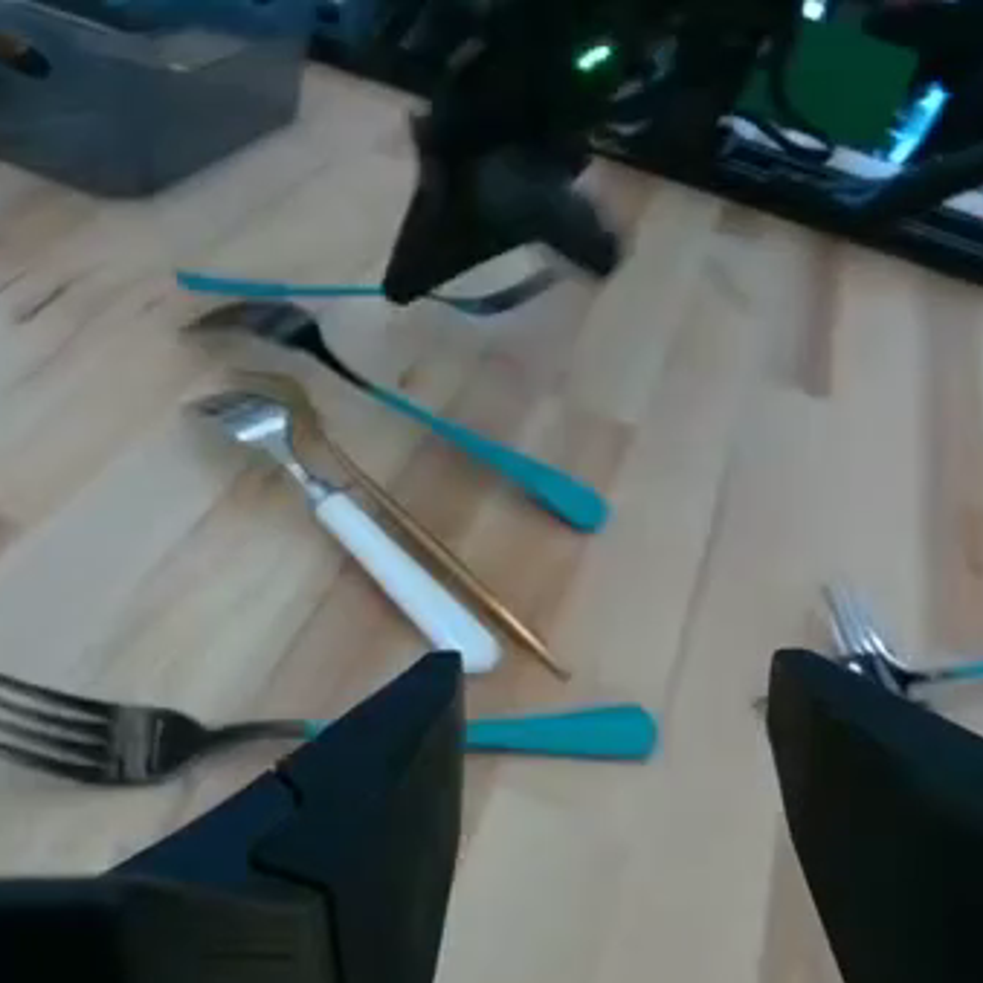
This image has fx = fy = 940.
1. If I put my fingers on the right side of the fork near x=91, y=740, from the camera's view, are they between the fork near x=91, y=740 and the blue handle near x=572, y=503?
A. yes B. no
A
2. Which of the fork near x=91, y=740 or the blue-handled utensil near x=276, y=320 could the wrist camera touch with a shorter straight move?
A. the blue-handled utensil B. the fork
B
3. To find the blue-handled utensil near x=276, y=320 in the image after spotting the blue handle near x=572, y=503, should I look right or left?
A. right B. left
B
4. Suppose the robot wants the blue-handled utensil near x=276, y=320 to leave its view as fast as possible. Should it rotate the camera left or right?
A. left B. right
B
